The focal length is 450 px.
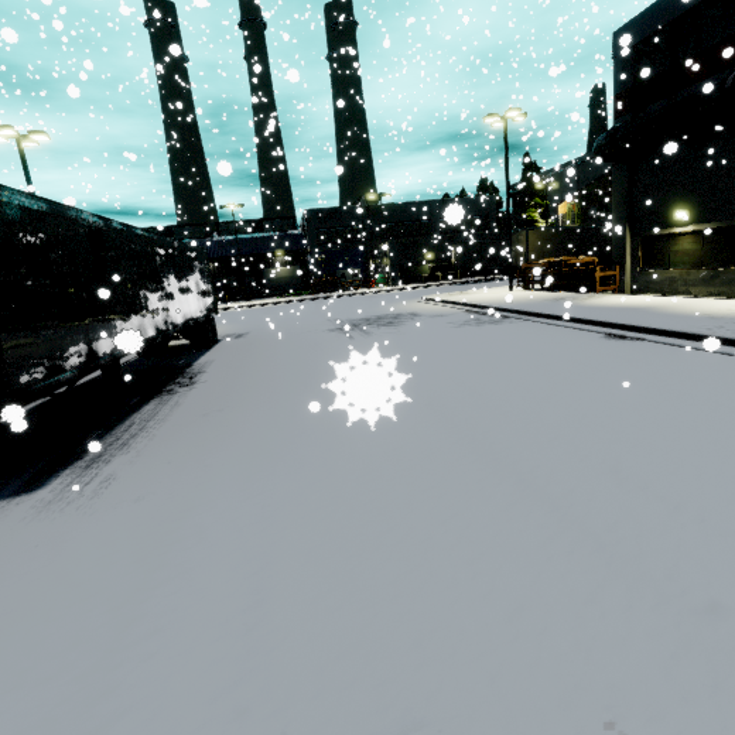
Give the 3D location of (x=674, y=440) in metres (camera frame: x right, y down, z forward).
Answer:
(3.78, 0.89, 5.42)

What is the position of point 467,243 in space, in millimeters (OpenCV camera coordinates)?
(9747, -12028, 43684)

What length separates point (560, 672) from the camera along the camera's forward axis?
261 centimetres

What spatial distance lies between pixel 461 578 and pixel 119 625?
8.55ft

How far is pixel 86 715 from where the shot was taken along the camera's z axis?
2.75 m

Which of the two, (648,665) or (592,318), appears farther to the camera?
(592,318)

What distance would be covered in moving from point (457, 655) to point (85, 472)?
5950 millimetres

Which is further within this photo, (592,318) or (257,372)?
(592,318)

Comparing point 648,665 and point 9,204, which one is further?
point 9,204

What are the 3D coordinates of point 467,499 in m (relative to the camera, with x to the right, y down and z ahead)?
(1.03, 1.36, 4.63)

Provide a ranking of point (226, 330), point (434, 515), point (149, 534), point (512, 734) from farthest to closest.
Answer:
point (226, 330), point (149, 534), point (434, 515), point (512, 734)

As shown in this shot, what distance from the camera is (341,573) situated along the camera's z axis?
12.3ft

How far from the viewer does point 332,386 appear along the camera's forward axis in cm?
64

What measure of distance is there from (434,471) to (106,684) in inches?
139

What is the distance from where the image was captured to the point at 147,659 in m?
3.11

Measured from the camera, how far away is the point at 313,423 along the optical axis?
300 inches

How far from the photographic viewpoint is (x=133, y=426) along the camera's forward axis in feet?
28.4

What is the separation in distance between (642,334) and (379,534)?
10490mm

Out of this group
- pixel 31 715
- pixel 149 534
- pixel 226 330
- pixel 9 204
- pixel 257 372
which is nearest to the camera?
pixel 31 715

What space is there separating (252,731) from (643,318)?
13.8 m

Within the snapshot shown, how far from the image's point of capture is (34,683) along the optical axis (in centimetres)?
302

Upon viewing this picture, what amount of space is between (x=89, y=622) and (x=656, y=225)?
2194 cm

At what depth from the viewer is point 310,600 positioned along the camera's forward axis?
11.4 feet
